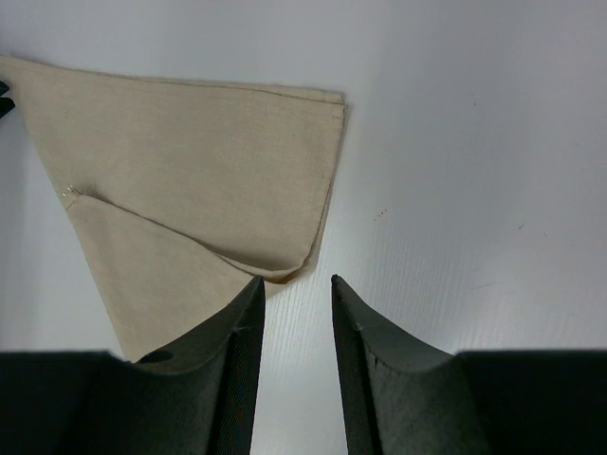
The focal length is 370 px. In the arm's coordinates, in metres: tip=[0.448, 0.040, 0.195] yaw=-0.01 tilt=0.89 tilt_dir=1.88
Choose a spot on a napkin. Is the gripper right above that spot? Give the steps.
Napkin: pixel (190, 172)
Spot straight below the gripper: (377, 245)
Gap right in the picture ≈ -0.196 m
Gap up in the picture ≈ 0.074 m
Picture right, in the arm's axes = (cos(yaw), sin(yaw)) = (cos(-0.01), sin(-0.01)) = (1.000, -0.010)
Picture up, in the arm's axes = (-sin(yaw), cos(yaw)) = (0.010, 1.000)
Move = gap right · picture right + gap up · picture up = -0.196 · (1.000, -0.010) + 0.074 · (0.010, 1.000) = (-0.195, 0.076) m
Goal = tip + move = (0.448, 0.040) + (-0.195, 0.076) = (0.253, 0.116) m
Length of the move = √((-0.195)² + 0.076²) = 0.209 m
Lined up (within 0.02 m)? 0.209 ≥ 0.02, so no
